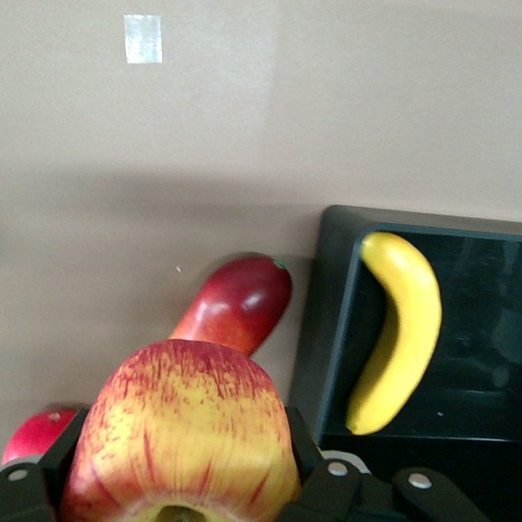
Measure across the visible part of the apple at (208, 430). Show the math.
True size ≈ 5.6 cm
Endpoints: (82, 430), (289, 430)
Size in the image = 289 − 82 = 207 px
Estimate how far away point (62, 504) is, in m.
0.107
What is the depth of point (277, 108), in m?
0.305
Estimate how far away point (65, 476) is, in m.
0.120
